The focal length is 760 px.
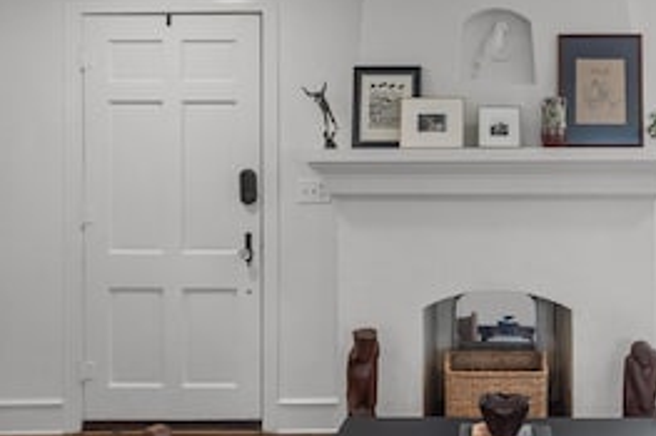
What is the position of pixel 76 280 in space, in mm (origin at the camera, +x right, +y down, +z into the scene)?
(-1212, 281, 4244)

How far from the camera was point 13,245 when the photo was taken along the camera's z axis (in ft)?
14.1

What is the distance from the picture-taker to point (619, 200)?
3.38 meters

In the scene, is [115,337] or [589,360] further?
[115,337]

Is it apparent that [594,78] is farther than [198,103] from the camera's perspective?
No

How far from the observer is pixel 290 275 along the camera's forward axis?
399 cm

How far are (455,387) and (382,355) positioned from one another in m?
0.39

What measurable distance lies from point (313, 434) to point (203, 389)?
1.97ft

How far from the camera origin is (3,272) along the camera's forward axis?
4.33m

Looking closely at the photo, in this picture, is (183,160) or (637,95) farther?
(183,160)

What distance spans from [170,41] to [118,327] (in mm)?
1473

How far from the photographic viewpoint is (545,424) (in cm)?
261

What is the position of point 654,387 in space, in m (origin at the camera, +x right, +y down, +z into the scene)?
(1.41, 0.74, 3.17)

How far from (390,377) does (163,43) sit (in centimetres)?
201

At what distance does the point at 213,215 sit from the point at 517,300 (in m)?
1.59

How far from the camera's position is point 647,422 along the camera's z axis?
2.56 m

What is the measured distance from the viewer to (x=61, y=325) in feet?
14.1

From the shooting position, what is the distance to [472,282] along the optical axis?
11.8 feet

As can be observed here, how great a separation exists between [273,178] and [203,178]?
357 mm

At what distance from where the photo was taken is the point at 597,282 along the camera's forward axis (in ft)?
11.3

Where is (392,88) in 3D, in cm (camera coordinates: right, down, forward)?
(32, -63, 362)
